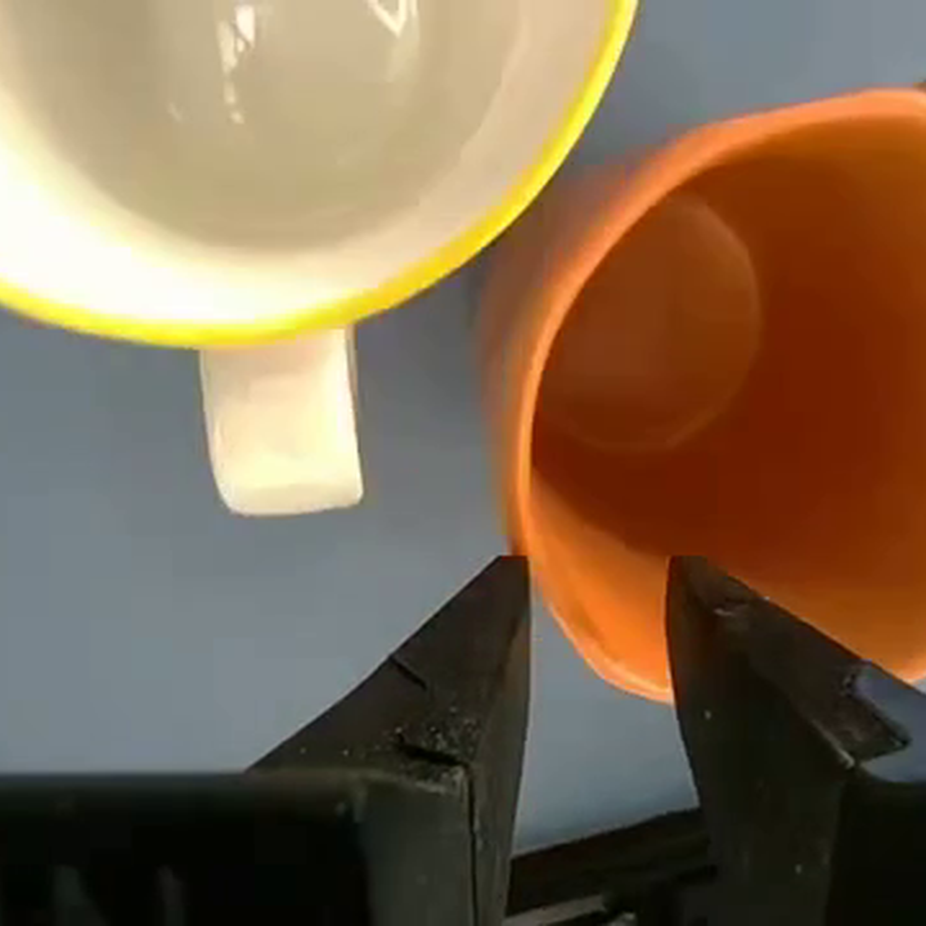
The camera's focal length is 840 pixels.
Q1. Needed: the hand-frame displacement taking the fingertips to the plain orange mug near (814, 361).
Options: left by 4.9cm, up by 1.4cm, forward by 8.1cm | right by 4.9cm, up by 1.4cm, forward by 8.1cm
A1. right by 4.9cm, up by 1.4cm, forward by 8.1cm

